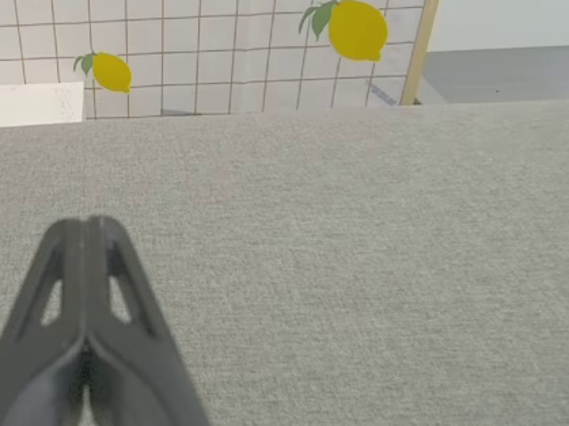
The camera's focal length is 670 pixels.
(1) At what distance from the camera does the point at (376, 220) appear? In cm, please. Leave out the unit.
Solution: 36.1
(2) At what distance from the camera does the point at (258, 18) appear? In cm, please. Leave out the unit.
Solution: 92.2
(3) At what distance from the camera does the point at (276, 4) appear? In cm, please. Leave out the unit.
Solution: 91.6
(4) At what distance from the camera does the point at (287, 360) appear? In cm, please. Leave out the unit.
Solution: 27.8
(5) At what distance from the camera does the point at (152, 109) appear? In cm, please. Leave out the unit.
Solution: 96.1
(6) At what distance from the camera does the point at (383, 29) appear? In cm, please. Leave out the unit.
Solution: 97.9
